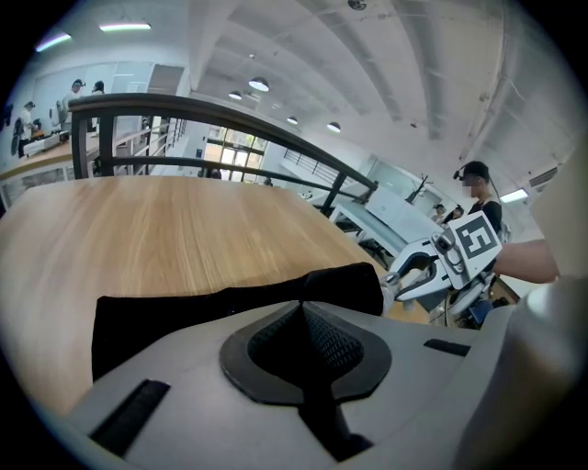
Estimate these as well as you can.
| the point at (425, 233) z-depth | 795 mm |
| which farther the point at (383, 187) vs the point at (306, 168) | the point at (306, 168) |
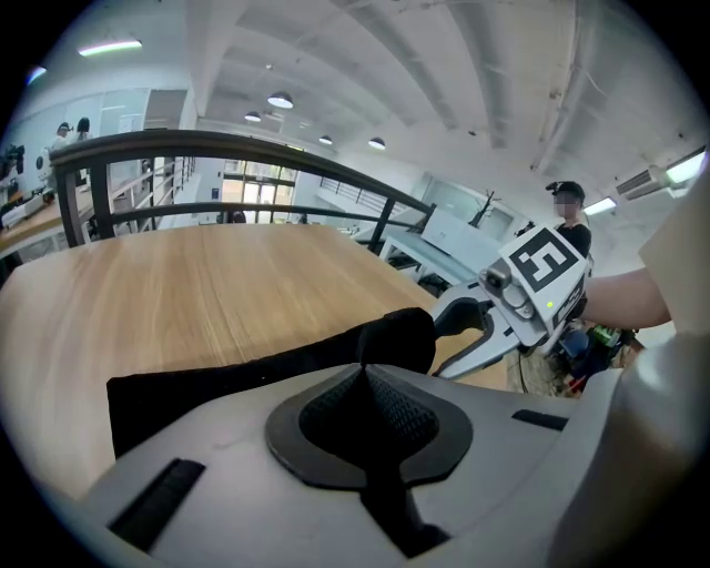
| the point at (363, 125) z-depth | 4868 mm |
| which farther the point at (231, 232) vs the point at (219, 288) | the point at (231, 232) |
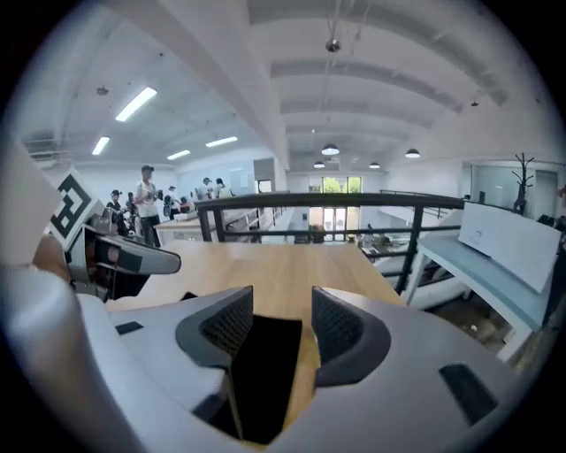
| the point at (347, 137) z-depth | 4636 mm |
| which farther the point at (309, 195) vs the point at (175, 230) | the point at (175, 230) |
